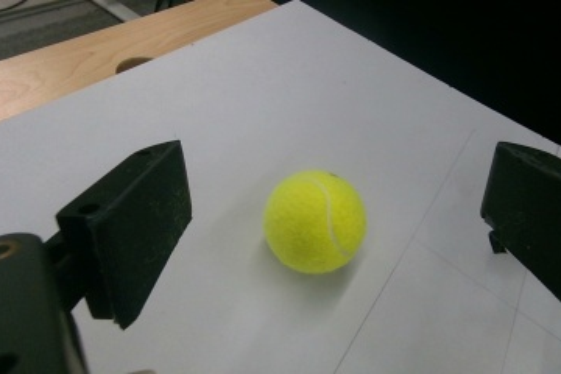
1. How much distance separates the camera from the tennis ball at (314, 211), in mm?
roughly 191 mm
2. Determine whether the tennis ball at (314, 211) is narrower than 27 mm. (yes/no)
no
